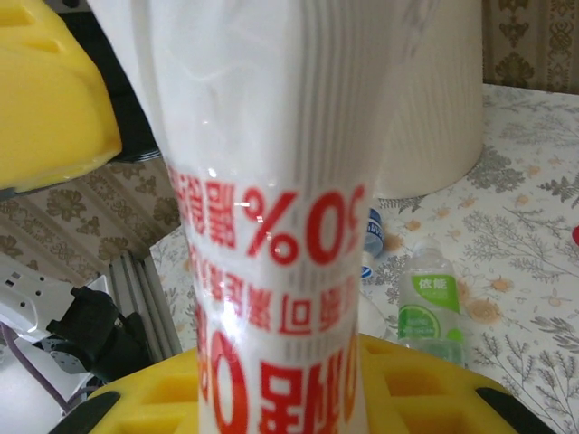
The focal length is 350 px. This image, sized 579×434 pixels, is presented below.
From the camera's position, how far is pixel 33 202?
25.66 inches

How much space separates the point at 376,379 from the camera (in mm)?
67

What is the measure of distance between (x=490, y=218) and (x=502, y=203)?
0.093ft

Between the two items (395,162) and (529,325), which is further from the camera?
(395,162)

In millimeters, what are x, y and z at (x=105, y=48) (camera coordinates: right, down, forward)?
(-70, -63, 130)

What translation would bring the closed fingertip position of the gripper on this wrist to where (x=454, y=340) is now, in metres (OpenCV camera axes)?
(0.141, 0.073, 0.214)

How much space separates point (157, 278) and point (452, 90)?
570 millimetres

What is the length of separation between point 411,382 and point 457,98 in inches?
17.26

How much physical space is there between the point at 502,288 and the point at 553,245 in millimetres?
79

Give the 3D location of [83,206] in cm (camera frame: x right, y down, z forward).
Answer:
(-41.6, -2.0, 69.8)

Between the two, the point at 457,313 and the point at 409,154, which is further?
the point at 409,154

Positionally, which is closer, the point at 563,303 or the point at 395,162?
the point at 563,303

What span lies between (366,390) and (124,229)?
78.9cm

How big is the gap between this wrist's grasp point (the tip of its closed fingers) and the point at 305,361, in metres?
0.042

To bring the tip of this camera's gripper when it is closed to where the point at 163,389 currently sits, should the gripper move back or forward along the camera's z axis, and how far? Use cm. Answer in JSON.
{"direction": "back", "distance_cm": 2.6}

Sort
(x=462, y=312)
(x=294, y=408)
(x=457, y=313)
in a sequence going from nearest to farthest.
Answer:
(x=294, y=408) < (x=457, y=313) < (x=462, y=312)

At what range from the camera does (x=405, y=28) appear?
53mm

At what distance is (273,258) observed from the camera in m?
0.052

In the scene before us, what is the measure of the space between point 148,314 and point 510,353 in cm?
52.6

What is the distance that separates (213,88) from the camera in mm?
52

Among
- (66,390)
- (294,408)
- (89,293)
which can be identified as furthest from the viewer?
(66,390)

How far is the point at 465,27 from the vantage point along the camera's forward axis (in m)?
0.388

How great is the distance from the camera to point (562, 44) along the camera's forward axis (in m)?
0.528

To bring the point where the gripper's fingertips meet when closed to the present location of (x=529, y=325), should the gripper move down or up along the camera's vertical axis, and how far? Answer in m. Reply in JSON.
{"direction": "down", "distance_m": 0.070}

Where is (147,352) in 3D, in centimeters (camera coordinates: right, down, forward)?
(-21.7, 20.4, 52.9)

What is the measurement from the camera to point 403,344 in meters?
0.323

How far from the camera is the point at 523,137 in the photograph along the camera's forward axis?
0.521 meters
